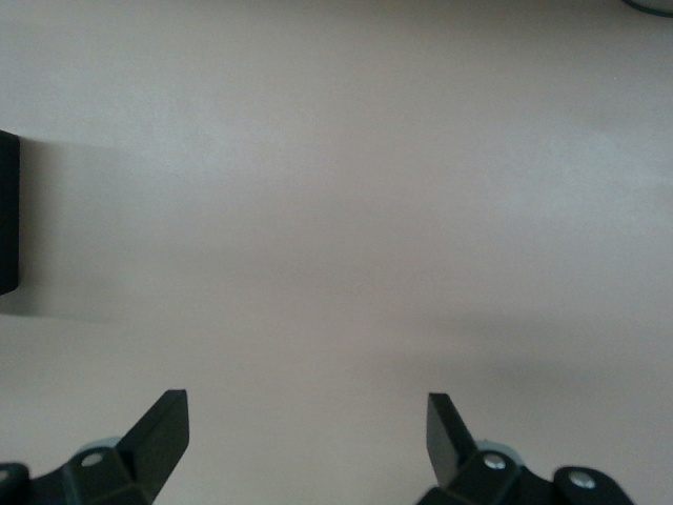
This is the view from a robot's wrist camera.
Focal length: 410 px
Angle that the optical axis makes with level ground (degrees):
84
